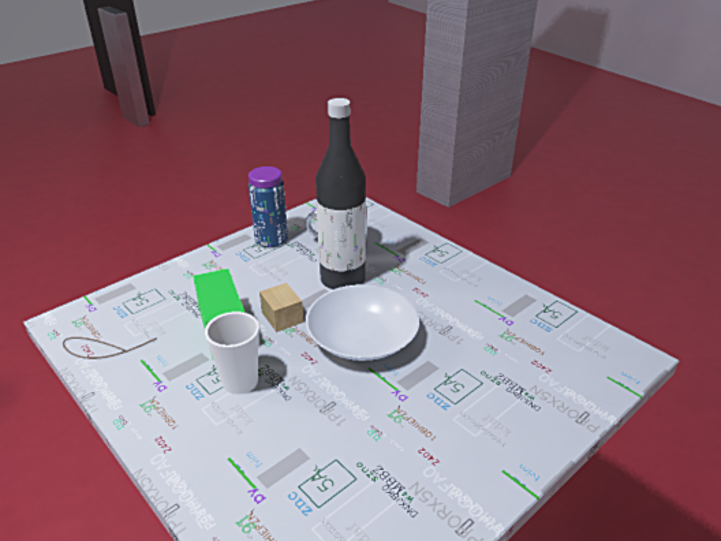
Q1. How much is the distance from the point at <705, 402> to the block at pixel <281, 306>?
1: 345.9 centimeters
2: 151.4 centimeters
3: 228.9 centimeters
A1. 2: 151.4 centimeters

Q2. Camera-to-block at pixel <281, 306> range?
1: 179.8 centimeters
2: 694.2 centimeters
3: 91.5 centimeters
4: 353.3 centimeters
A2. 3: 91.5 centimeters

Q3. Not the pixel distance, the real one: how far is the bowl at pixel <362, 321> from the jar at pixel <268, 206>?
1: 42.2 centimeters
2: 64.6 centimeters
3: 27.5 centimeters
A3. 3: 27.5 centimeters

